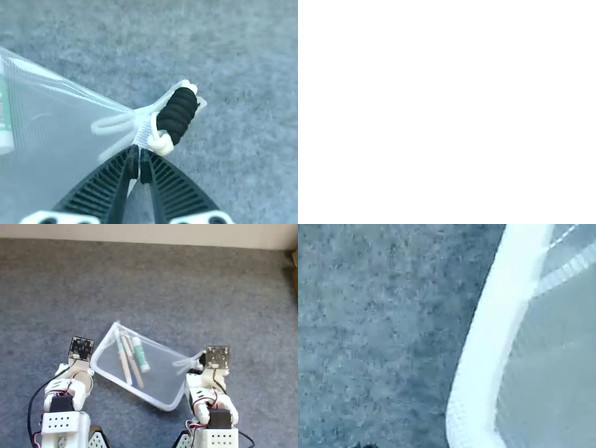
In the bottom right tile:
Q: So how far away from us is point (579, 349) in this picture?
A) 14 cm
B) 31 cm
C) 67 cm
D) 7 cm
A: A) 14 cm
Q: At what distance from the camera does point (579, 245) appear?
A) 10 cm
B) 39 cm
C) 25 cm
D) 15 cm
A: D) 15 cm
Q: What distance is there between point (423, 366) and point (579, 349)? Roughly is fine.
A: 4 cm
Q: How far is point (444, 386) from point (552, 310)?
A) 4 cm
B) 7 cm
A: A) 4 cm
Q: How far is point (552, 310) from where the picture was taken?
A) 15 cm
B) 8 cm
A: A) 15 cm
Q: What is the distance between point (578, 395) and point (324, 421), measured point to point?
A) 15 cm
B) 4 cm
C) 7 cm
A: C) 7 cm
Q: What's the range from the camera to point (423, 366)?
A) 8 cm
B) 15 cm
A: B) 15 cm
